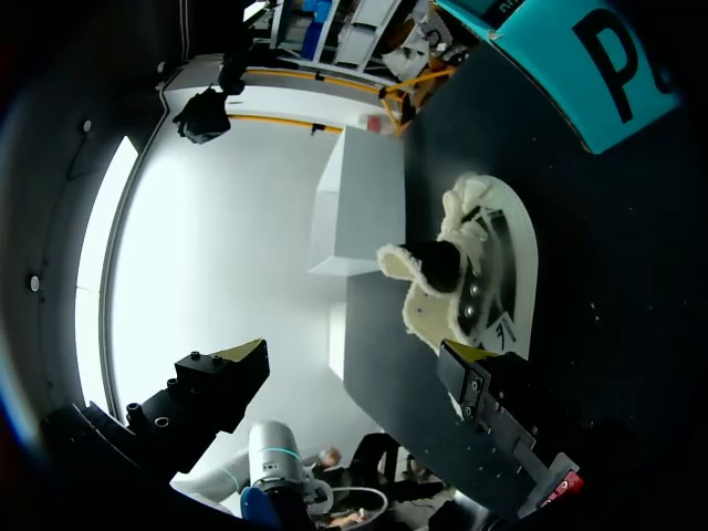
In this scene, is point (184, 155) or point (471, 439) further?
point (184, 155)

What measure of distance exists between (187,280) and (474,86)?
5.921ft

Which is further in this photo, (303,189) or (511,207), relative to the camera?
(303,189)

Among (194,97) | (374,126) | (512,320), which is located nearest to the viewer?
(512,320)

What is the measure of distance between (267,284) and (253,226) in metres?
0.437

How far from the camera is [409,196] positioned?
0.447 metres

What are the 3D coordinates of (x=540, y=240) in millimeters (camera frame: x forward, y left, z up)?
(177, -183, 21)

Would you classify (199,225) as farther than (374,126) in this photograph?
No

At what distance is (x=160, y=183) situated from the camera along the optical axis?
136.0 cm

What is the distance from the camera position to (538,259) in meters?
0.179

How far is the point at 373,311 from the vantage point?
0.569 m

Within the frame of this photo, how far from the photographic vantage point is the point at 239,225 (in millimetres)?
1540

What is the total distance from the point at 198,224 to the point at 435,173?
168.6 cm

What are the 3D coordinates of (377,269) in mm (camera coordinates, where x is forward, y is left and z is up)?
(556, -54, -17)

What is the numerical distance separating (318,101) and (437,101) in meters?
1.955

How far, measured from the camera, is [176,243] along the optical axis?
53.31 inches

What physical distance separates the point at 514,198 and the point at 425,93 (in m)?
1.978

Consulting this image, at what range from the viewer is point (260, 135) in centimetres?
170.0

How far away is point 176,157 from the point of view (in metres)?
1.436

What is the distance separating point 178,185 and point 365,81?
6.456 feet

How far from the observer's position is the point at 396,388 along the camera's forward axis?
0.408m

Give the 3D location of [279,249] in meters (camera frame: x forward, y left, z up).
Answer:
(1.605, 0.539, 0.092)

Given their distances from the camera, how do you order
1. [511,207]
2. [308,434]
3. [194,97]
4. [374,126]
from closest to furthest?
[511,207] → [194,97] → [308,434] → [374,126]
